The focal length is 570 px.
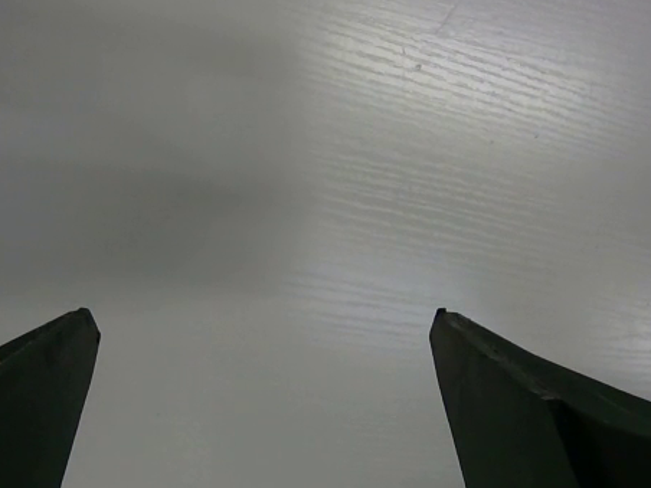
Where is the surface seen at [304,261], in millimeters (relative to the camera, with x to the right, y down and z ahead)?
(-9, 7, 237)

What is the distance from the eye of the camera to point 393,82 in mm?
214

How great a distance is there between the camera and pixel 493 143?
231 mm

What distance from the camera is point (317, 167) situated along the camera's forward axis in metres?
0.22

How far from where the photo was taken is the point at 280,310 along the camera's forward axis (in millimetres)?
244

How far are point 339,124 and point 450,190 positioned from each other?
5.5cm

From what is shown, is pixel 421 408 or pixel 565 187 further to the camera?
pixel 421 408

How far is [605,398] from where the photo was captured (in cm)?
8.8

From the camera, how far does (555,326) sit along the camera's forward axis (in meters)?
0.27

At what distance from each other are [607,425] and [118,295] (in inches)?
7.72

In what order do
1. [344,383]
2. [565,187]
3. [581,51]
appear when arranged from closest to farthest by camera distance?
[581,51], [565,187], [344,383]

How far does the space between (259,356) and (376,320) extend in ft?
0.18

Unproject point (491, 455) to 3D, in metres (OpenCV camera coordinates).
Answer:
(0.031, 0.040, 0.108)

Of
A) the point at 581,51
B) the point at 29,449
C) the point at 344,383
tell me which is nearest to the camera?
the point at 29,449

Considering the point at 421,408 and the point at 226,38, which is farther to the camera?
the point at 421,408

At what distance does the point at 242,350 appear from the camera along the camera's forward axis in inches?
9.78

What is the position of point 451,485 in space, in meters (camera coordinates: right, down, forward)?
(0.067, 0.129, 0.303)

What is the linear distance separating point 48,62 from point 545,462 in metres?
0.19

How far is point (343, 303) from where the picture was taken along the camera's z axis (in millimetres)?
247

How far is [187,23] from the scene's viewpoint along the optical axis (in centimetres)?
19.3

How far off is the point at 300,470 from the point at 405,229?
0.14 meters

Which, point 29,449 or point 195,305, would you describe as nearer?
point 29,449

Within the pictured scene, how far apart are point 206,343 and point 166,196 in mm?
69
